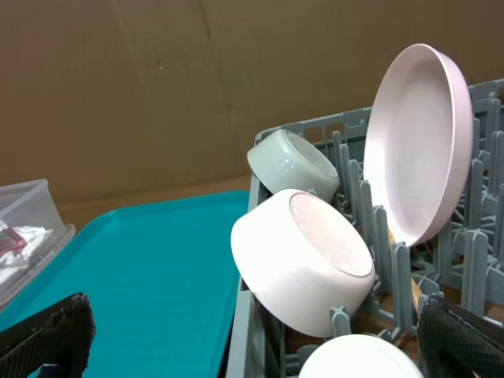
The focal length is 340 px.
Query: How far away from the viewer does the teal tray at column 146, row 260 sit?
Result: Somewhere near 465 mm.
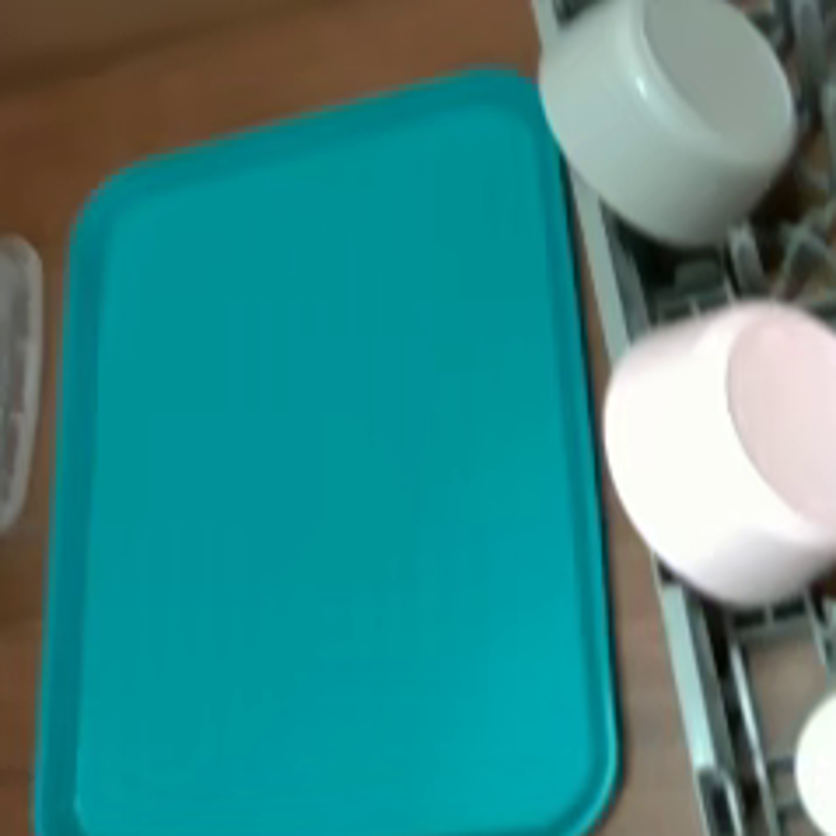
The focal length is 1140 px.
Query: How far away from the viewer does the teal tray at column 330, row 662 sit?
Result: Somewhere near 556 mm.
